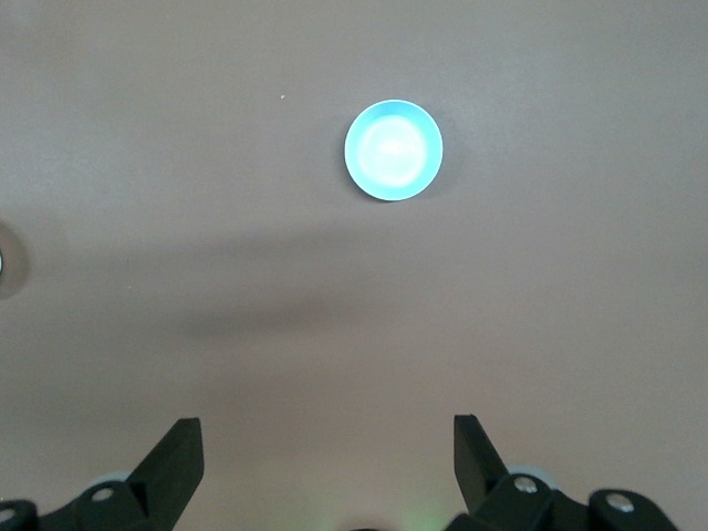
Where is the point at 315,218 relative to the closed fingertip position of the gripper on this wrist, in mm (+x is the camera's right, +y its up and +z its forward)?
(-45, 126, 421)

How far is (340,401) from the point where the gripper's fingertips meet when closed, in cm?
49.6

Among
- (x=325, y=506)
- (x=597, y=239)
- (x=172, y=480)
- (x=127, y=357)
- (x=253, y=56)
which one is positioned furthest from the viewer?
(x=325, y=506)

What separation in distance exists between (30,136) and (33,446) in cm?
47.4

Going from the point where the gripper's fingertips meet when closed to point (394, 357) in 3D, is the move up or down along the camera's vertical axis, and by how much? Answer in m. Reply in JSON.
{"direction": "down", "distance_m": 0.072}

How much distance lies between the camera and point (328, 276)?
1.969ft

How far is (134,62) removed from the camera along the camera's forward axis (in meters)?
0.55

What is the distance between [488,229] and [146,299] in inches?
19.41

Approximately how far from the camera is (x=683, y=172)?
557 mm

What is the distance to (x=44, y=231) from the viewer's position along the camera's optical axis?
1.960 ft

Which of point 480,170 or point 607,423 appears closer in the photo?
point 480,170

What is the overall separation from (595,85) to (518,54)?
107mm

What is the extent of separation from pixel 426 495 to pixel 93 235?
0.63 metres

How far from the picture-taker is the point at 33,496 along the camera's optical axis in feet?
2.25

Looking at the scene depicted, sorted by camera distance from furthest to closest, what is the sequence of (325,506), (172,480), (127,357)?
1. (325,506)
2. (127,357)
3. (172,480)

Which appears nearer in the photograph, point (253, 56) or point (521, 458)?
point (253, 56)

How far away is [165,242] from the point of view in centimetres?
59.6

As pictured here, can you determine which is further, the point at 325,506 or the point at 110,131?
the point at 325,506

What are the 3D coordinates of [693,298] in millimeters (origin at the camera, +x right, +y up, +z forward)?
(470, -43, 592)

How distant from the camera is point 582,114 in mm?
547

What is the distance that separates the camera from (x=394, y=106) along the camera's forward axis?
531 millimetres

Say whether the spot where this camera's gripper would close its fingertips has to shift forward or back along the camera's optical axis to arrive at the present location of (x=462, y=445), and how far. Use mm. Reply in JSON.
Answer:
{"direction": "back", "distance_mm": 30}

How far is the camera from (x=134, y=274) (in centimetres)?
60.7

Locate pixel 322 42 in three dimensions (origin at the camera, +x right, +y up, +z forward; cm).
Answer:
(-4.3, 28.4, 53.8)

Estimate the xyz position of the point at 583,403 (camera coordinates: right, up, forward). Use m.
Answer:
(0.336, -0.202, 0.629)

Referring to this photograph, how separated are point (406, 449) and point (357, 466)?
0.08m

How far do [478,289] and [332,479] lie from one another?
37.4 cm
